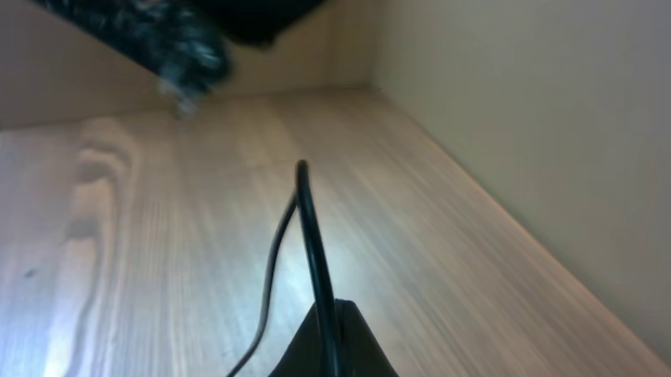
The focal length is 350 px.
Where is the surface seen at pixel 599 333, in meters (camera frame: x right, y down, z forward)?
(0.330, 0.181, 0.433)

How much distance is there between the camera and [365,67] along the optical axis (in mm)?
885

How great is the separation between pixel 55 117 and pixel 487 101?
809mm

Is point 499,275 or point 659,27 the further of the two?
point 499,275

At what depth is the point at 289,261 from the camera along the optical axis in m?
0.482

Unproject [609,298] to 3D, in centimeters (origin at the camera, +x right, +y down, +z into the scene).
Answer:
(37.0, 14.9, 46.7)

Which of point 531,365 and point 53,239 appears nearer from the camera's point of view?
point 531,365

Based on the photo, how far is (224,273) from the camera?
460 millimetres

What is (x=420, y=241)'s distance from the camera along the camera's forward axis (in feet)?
1.721

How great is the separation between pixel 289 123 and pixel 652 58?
56.9 cm

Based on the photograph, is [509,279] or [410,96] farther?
[410,96]

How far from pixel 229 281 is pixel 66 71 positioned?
0.521 metres

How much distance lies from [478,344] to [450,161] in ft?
1.177

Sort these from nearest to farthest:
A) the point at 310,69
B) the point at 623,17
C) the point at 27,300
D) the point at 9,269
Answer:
the point at 623,17
the point at 27,300
the point at 9,269
the point at 310,69

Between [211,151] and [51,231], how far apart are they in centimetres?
26.7

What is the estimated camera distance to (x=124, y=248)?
47.9cm

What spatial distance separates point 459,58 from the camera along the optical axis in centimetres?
61.8

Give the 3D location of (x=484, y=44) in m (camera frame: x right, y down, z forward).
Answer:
(0.242, -0.233, 0.564)

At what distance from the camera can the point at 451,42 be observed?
62.8 cm

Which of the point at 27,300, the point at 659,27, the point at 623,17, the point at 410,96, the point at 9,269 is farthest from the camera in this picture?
the point at 410,96

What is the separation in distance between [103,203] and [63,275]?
13.0cm

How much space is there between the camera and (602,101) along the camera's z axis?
1.388ft

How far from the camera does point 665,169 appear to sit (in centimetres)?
38.1
